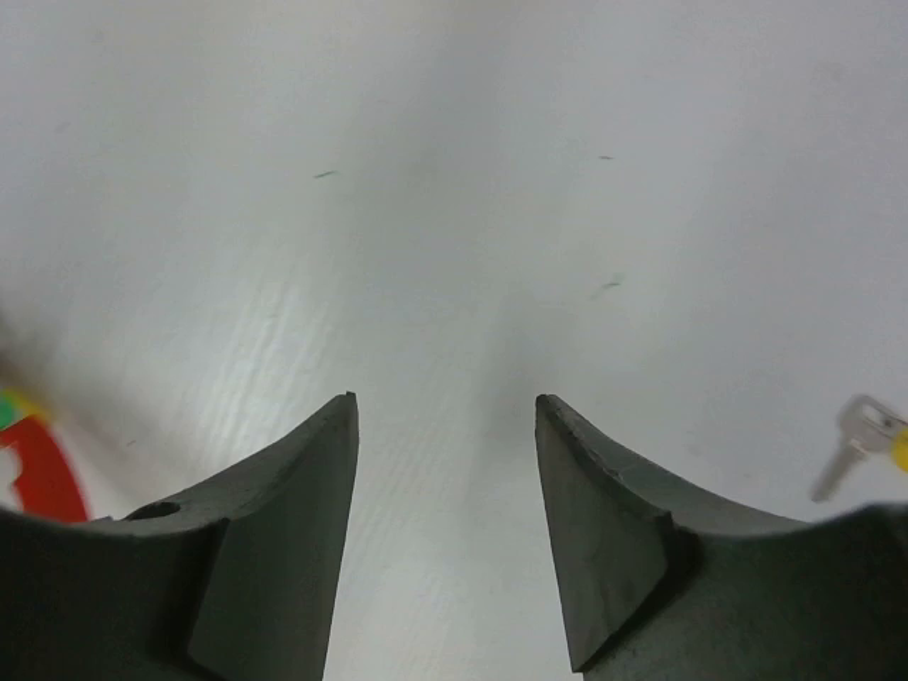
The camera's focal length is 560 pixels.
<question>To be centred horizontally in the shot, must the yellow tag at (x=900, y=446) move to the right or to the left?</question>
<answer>left</answer>
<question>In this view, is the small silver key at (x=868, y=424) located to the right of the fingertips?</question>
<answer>yes</answer>
